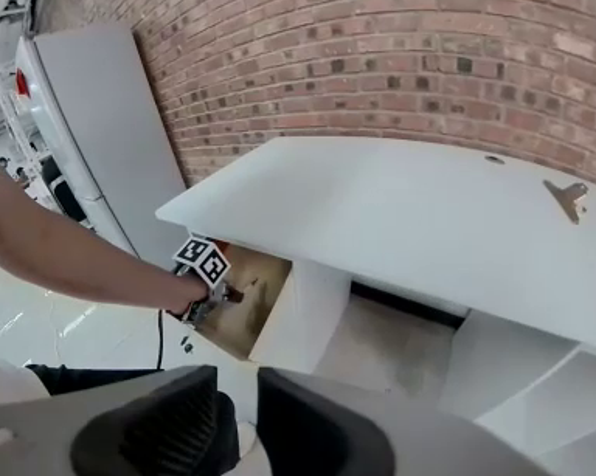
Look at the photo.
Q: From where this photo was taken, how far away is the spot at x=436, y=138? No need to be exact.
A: 70 centimetres.
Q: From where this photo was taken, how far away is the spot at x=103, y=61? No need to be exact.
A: 73 centimetres.
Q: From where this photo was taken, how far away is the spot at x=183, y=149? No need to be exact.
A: 128 centimetres.
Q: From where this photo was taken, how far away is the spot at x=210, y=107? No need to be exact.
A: 101 centimetres.
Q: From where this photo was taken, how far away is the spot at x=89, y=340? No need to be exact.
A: 97 centimetres.
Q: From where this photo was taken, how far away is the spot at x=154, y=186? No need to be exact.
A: 118 centimetres.
